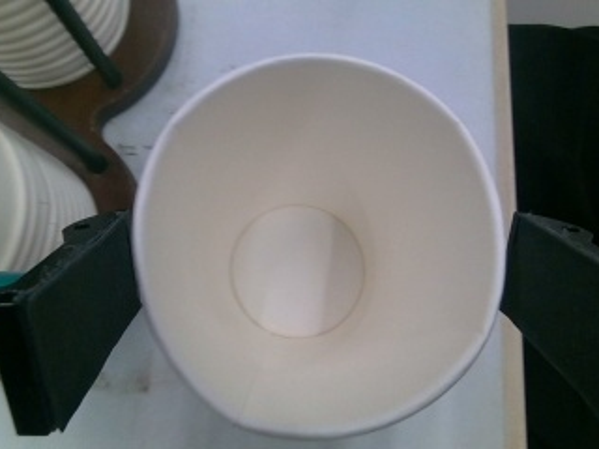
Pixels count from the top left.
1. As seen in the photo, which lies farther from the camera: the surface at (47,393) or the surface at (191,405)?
surface at (191,405)
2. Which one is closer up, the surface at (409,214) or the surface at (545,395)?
surface at (409,214)
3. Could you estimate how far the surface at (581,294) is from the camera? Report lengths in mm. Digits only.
75
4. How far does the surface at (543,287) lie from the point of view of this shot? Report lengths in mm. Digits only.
84
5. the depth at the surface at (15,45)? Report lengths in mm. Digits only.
139
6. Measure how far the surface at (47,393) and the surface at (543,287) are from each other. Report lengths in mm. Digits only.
93
